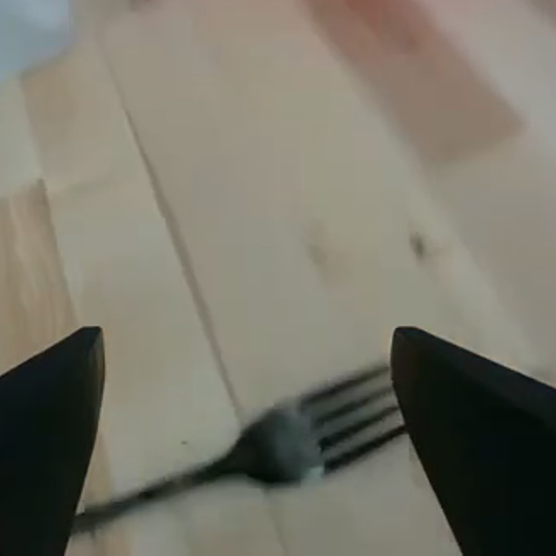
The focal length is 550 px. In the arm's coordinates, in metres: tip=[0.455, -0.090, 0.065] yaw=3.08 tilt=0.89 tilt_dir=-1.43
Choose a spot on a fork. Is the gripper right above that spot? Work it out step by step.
Fork: pixel (286, 445)
Spot straight below the gripper: (285, 426)
Offset right in the picture ≈ 0.000 m
Offset up in the picture ≈ -0.006 m
Picture right, in the arm's axes = (cos(yaw), sin(yaw)) = (cos(3.08), sin(3.08)) = (-0.998, 0.062)
Picture up, in the arm's axes = (-sin(yaw), cos(yaw)) = (-0.062, -0.998)
Move = offset right × picture right + offset up × picture up = 0.000 × (-0.998, 0.062) + (-0.006) × (-0.062, -0.998) = (0.000, 0.006) m
Target = tip + move = (0.455, -0.090) + (0.000, 0.006) = (0.455, -0.084) m
Length of the move = √(0.000² + 0.006²) = 0.006 m
Lined up (within 0.02 m)? 0.006 < 0.02, so yes
